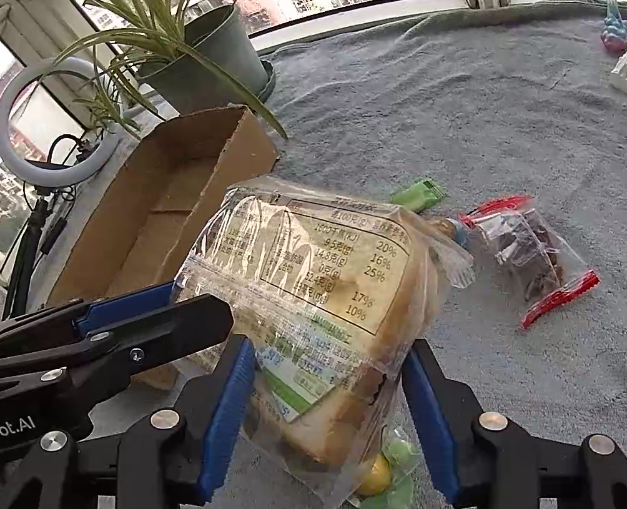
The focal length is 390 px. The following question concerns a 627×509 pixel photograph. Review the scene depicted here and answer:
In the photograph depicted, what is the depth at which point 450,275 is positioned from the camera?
4.87 inches

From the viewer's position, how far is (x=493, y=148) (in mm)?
270

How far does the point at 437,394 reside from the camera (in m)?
0.086

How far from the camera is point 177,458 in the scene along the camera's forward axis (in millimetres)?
67

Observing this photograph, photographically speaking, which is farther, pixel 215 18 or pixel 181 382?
pixel 215 18

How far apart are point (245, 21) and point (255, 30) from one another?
0.022m

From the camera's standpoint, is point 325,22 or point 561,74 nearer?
point 561,74

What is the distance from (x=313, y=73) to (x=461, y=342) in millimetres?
370

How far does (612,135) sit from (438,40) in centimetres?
23.4

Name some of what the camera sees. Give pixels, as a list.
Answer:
- empty cardboard box (172,223)

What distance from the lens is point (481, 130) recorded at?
283mm

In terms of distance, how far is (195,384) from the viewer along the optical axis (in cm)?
9.0

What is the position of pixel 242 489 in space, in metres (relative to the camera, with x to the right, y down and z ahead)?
(-0.048, 0.155, 0.216)

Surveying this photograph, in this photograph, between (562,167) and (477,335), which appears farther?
(562,167)

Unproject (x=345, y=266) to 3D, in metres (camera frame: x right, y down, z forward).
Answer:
(0.009, 0.004, 0.111)

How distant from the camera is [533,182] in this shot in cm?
23.9

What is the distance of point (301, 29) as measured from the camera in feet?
1.614

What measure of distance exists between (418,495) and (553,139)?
26.8 cm
